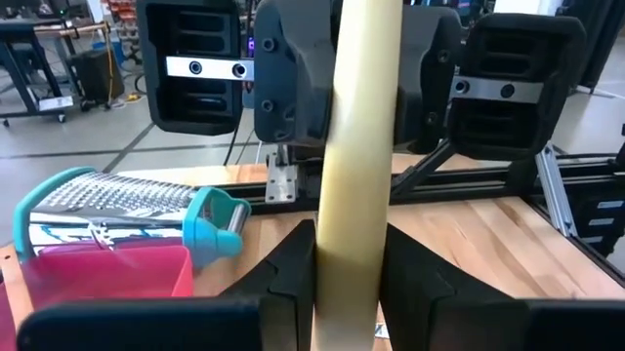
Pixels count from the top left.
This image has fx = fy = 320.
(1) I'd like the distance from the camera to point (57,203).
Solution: Close to 365 mm.
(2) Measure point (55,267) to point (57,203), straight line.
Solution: About 78 mm, straight-line.
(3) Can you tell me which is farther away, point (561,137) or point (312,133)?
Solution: Point (561,137) is further.
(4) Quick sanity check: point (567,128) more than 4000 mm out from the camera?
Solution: Nope.
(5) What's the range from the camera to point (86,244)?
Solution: Its depth is about 366 mm.
